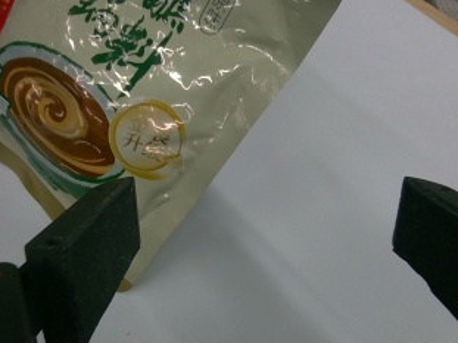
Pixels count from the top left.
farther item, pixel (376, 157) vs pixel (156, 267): pixel (376, 157)
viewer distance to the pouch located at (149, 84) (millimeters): 130
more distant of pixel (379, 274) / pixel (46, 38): pixel (379, 274)
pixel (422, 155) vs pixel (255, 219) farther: pixel (422, 155)
